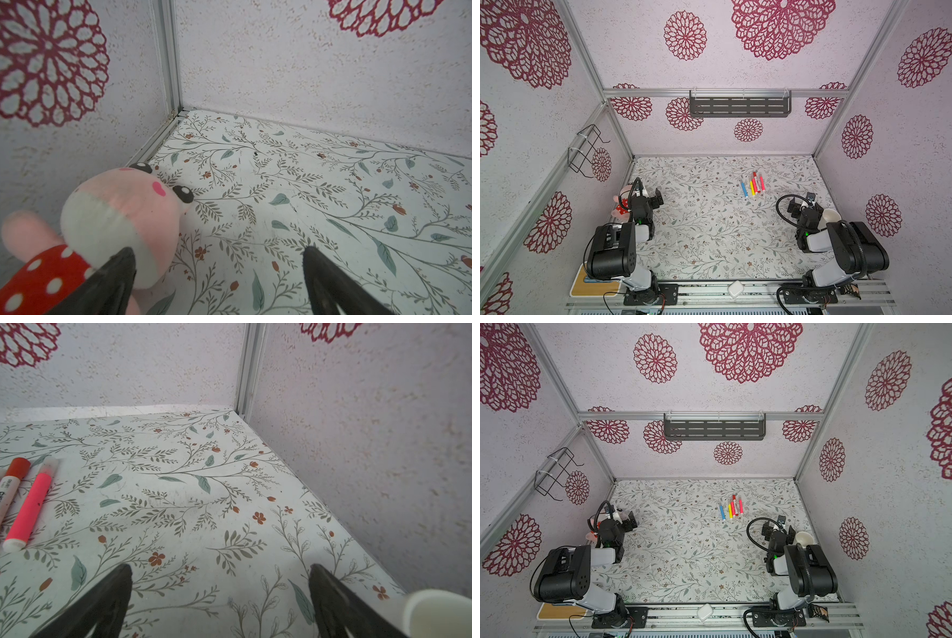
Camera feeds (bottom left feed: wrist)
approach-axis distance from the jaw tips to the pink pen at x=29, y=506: 4.0 inches
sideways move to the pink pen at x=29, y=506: Left: 8.2 inches
